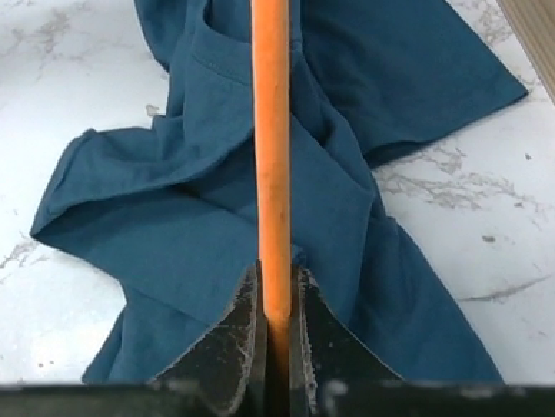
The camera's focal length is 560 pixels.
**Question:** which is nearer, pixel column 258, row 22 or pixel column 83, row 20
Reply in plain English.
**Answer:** Comparing pixel column 258, row 22 with pixel column 83, row 20, the nearer to the camera is pixel column 258, row 22.

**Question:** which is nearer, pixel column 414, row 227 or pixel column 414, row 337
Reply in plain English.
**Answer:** Comparing pixel column 414, row 227 with pixel column 414, row 337, the nearer to the camera is pixel column 414, row 337.

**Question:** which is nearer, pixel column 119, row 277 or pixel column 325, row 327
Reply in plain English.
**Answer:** Comparing pixel column 119, row 277 with pixel column 325, row 327, the nearer to the camera is pixel column 325, row 327.

